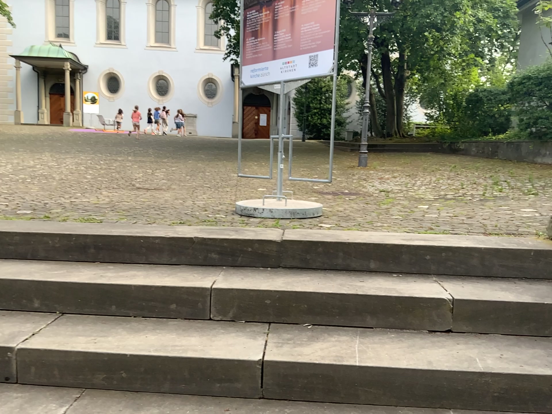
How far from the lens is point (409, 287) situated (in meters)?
1.97

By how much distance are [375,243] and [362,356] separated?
79 centimetres

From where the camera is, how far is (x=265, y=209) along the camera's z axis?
9.72ft

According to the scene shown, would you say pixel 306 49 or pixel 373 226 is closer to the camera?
pixel 373 226

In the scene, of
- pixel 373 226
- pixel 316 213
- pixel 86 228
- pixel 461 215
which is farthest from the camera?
pixel 461 215

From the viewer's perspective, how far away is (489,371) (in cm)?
159

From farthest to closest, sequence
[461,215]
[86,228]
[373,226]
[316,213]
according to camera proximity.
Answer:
[461,215], [316,213], [373,226], [86,228]

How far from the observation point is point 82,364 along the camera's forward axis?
165cm

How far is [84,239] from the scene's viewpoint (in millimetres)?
2354

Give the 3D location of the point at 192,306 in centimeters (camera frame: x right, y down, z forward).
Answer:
(-33, 42, 194)

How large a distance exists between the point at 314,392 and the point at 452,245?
3.71 feet

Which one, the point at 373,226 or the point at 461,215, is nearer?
the point at 373,226

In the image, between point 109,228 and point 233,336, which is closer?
point 233,336

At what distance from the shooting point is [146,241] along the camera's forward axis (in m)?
2.34

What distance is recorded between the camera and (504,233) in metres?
2.67

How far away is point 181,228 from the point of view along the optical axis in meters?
2.47

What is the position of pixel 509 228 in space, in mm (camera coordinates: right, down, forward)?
(1423, 128, 2762)

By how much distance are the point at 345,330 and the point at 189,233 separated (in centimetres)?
96

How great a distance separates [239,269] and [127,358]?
0.65 metres

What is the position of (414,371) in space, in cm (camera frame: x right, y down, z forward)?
(49, 56, 158)

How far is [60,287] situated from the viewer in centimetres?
203

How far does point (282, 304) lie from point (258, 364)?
0.35 metres

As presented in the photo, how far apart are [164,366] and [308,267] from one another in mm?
796
